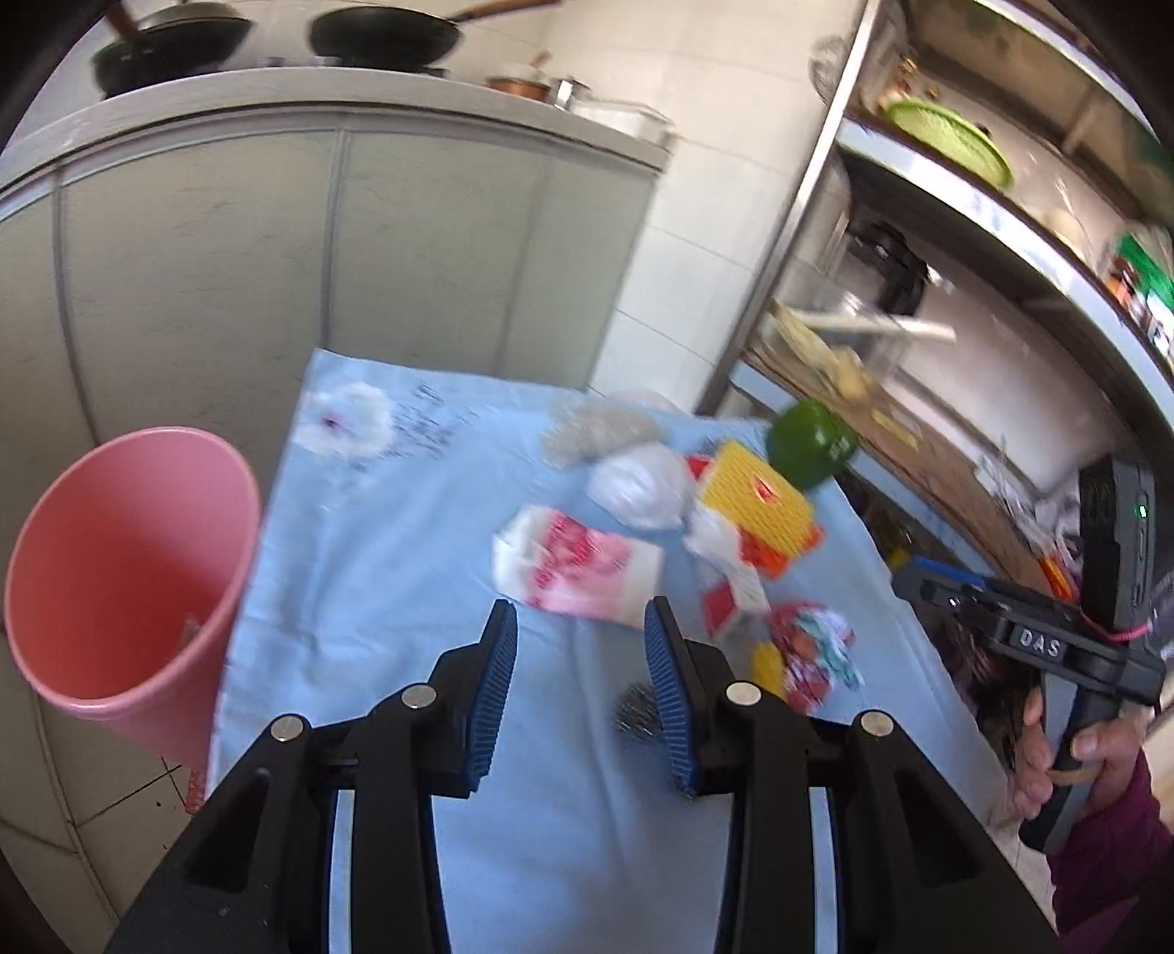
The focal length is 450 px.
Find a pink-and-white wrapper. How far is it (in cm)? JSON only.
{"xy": [556, 564], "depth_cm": 24.0}
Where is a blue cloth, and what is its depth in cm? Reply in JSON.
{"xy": [577, 849], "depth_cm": 15.3}
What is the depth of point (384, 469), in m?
0.28
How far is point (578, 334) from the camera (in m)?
1.09
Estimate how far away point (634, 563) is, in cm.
25.1
